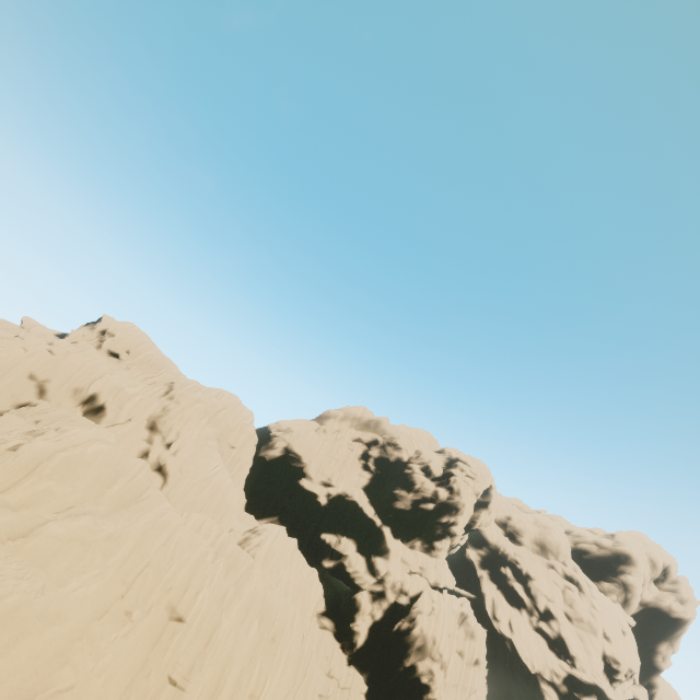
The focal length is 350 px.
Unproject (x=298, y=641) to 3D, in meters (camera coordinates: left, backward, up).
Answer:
(4.45, -29.95, -24.95)

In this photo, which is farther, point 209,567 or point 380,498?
point 380,498

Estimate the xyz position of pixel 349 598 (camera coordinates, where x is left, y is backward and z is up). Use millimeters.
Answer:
(70, -44625, -31726)

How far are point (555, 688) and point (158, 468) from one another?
195ft

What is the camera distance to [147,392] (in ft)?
132

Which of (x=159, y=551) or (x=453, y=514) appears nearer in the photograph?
(x=159, y=551)

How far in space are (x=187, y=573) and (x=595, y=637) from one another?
63967mm

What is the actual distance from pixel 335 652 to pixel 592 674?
37.9m

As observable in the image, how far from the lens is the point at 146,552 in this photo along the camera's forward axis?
21.3 metres

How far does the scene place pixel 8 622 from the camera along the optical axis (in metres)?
11.0

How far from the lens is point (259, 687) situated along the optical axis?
84.9 feet

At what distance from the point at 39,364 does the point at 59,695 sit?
30.2m

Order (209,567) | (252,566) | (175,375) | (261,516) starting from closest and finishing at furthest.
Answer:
(209,567)
(252,566)
(175,375)
(261,516)

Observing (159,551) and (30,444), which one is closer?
(30,444)

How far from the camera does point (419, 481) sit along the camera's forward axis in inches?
2191

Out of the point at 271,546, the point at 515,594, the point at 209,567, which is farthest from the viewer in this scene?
the point at 515,594

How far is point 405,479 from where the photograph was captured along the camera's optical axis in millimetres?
57219

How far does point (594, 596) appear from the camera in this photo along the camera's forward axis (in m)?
59.9

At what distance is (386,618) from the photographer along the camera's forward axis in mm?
43625

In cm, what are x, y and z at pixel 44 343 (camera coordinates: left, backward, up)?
(3038, -3478, 60)

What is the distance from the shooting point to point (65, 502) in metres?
18.2

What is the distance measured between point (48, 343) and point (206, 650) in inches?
1266

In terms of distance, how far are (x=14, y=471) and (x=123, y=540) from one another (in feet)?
23.2
